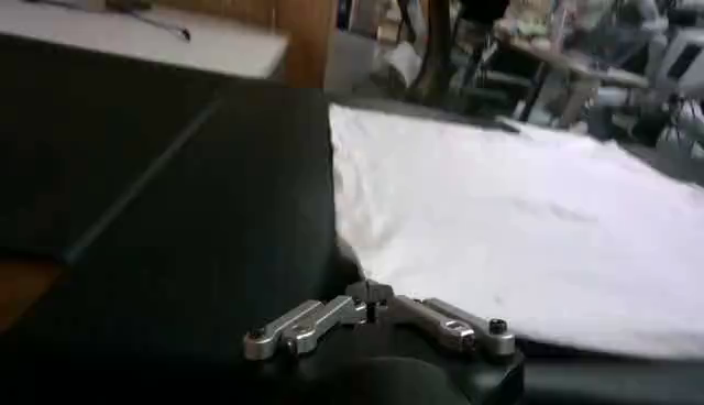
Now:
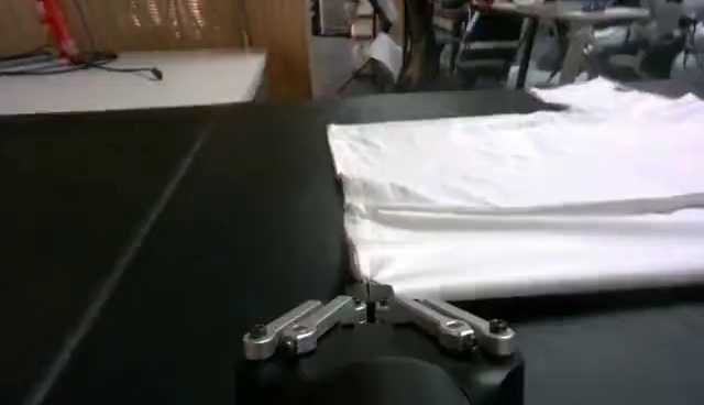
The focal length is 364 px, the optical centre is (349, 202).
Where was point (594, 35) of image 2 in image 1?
[597, 92]
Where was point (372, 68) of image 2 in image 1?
[389, 74]
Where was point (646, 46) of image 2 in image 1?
[639, 113]
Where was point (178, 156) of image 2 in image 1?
[194, 112]
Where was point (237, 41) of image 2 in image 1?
[264, 18]
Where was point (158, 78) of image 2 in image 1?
[187, 39]
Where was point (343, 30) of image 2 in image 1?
[370, 30]
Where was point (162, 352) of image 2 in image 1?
[160, 252]
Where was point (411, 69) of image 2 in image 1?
[423, 84]
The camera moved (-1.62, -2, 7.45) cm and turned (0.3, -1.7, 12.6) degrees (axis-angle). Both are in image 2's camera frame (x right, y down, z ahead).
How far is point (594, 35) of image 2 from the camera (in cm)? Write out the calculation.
In image 1: (597, 92)
Lens distortion: small
Corrected for the turn = (597, 92) rotated by (-0.3, 1.7, -12.6) degrees = (582, 38)
Parallax in x = 582 - 594 = -12 px
Pixels from centre = 582 - 349 = 233 px
Depth = (focal length * move right - pixels from centre * move ahead) / parallax = (364 * (-1.62) - 233 * 7.45) / (-12) = (-589.68 - 1735.85) / (-12) = -2325.53 / (-12) = 193.8 cm
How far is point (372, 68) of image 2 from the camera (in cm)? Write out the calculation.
In image 1: (389, 74)
Lens distortion: small
Corrected for the turn = (389, 74) rotated by (-0.3, 1.7, -12.6) degrees = (371, 69)
Parallax in x = 371 - 372 = -1 px, too small to triangulate
Depth by eye ~ 386.0 cm
